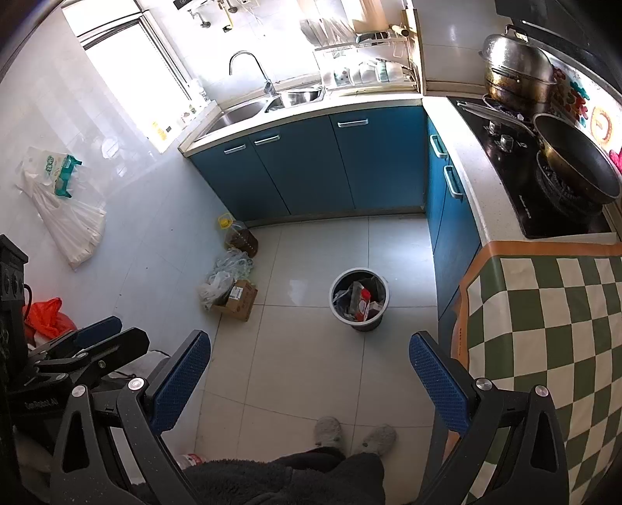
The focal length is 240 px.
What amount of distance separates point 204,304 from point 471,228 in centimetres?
126.0

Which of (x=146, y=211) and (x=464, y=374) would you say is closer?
(x=464, y=374)

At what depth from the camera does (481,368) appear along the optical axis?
1.064 ft

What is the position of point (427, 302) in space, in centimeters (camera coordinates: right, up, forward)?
(58.6, -19.2, 107.9)

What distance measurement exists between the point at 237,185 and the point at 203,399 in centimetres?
129.0

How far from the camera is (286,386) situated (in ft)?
3.557

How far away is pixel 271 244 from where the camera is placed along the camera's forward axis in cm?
157.7

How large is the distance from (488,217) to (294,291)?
3.566ft

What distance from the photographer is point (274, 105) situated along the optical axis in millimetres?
1110

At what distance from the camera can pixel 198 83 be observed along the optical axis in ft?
3.724

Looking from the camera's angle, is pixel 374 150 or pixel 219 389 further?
pixel 219 389

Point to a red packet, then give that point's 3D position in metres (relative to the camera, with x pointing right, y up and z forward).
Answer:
(364, 301), at (0.222, -0.155, 0.956)

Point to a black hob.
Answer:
(517,171)

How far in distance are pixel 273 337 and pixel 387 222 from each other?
0.941 metres

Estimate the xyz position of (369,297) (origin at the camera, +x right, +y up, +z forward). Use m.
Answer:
(0.241, -0.137, 0.940)

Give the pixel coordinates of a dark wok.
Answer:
(579, 163)

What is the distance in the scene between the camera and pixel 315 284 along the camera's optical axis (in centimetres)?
132.9

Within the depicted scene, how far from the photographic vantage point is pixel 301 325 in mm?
1230

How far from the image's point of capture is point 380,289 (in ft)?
3.182

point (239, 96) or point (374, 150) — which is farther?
point (239, 96)
